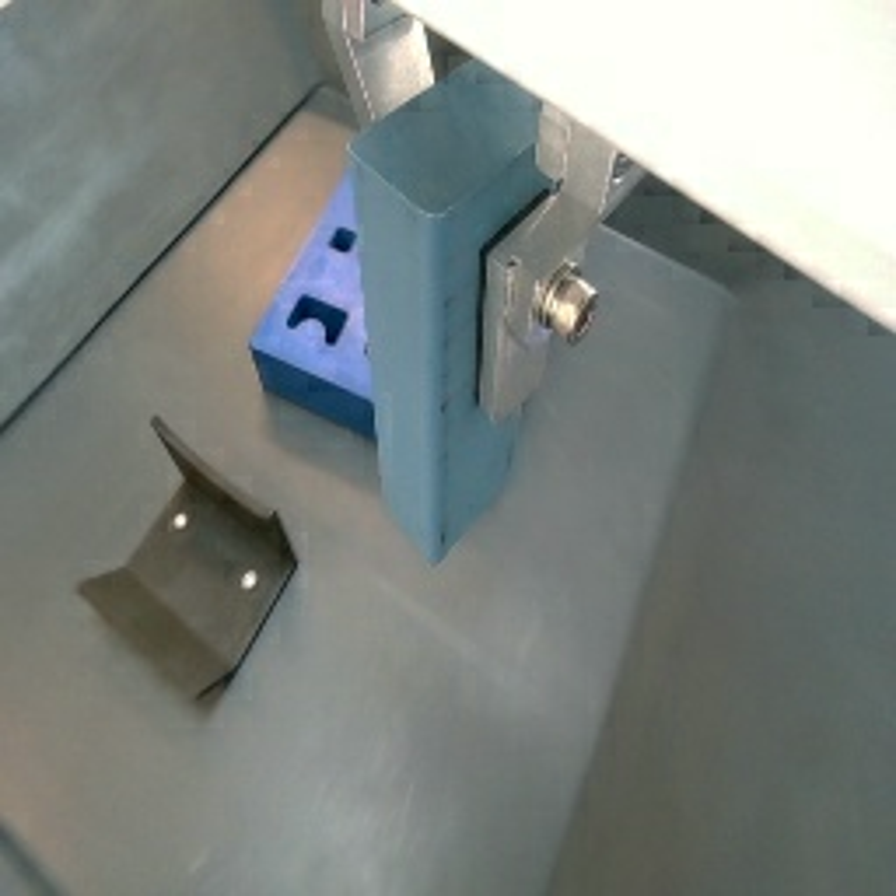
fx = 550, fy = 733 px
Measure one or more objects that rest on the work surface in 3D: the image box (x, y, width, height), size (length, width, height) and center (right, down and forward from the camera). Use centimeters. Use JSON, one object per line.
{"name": "black metal bracket", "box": [80, 416, 218, 284], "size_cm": [12.1, 10.6, 5.4], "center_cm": [-19.7, 7.1, 41.4]}

